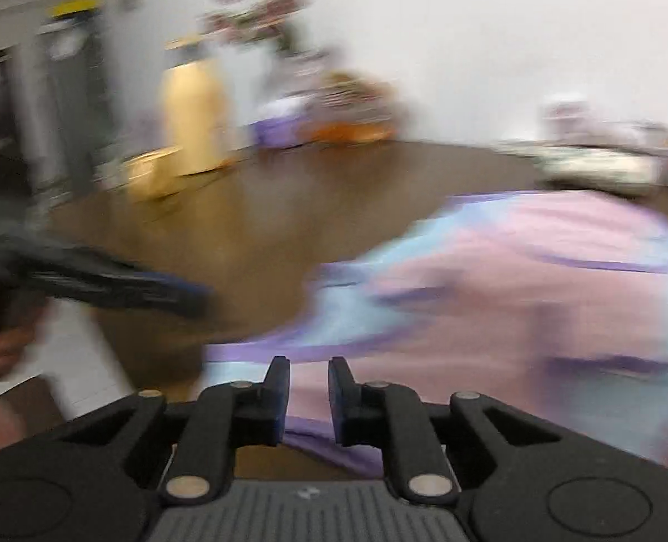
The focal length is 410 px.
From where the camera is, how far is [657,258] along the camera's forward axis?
1.052 ft

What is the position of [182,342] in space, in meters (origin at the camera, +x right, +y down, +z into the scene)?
(-0.119, 0.056, 0.309)

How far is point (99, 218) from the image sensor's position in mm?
685

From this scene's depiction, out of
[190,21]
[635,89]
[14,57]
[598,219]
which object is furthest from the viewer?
[14,57]

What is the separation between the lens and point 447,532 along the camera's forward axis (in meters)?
0.048

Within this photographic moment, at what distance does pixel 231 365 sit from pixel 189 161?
728 millimetres

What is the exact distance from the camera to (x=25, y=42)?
268.4 cm

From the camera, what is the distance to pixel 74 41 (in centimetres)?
242.5

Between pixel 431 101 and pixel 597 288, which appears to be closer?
pixel 597 288

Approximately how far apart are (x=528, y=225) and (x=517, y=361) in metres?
0.235

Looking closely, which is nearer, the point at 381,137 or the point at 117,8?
the point at 381,137

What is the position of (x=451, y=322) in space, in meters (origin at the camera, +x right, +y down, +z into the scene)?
(0.084, 0.036, 0.286)

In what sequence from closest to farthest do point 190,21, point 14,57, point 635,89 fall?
point 635,89 → point 190,21 → point 14,57

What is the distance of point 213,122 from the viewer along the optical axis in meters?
0.852

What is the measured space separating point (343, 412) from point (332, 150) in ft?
2.911

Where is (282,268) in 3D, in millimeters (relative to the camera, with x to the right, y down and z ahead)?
(-51, -3, 406)

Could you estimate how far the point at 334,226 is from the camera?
0.492 metres

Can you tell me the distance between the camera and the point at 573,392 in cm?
20.6

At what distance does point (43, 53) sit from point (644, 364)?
12.067 feet

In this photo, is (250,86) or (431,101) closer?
(431,101)

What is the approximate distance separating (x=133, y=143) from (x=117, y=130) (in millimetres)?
419

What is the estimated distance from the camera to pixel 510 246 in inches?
15.09

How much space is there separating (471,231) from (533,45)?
52.4 cm
